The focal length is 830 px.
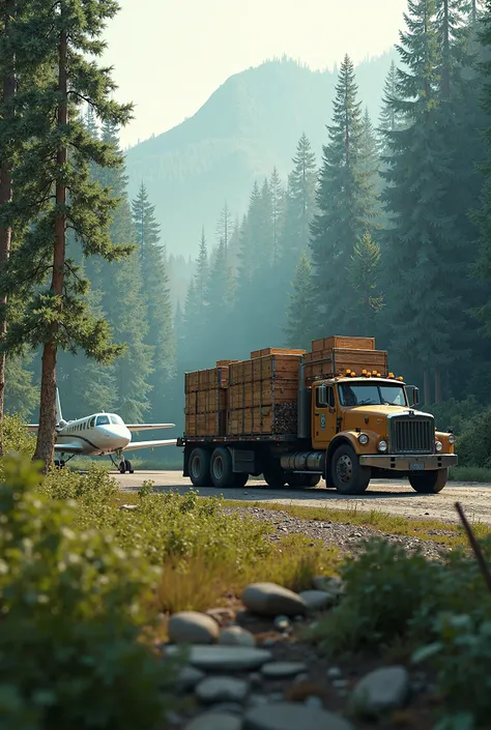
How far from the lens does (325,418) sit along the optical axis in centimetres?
1964

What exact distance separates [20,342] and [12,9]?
1053cm

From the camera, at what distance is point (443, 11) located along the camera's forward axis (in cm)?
5453

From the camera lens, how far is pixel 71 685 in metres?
3.04

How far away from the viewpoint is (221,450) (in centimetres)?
2317

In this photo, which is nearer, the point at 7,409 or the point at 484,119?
the point at 484,119

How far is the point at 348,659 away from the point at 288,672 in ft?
1.36

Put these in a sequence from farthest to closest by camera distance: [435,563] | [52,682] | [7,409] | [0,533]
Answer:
[7,409] → [435,563] → [0,533] → [52,682]

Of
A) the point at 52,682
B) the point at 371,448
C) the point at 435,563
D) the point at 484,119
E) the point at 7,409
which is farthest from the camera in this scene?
the point at 7,409

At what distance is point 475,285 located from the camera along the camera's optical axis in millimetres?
46812

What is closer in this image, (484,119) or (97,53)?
(97,53)

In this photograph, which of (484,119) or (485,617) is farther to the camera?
(484,119)

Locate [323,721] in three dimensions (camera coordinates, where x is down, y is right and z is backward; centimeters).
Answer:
(148, 33, -344)

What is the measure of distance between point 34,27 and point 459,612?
19013 mm

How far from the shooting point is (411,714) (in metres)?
3.68

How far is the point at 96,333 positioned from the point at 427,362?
29.6 meters

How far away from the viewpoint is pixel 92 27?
20.2 metres

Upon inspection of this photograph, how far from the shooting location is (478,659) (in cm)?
347

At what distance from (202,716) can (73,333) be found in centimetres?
1612

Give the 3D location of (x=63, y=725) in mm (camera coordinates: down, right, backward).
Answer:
(1354, -683, -3104)

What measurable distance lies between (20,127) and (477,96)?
3935cm

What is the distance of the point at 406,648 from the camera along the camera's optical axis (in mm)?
4504

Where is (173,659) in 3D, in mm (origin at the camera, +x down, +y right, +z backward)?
(1214, -297, -3410)
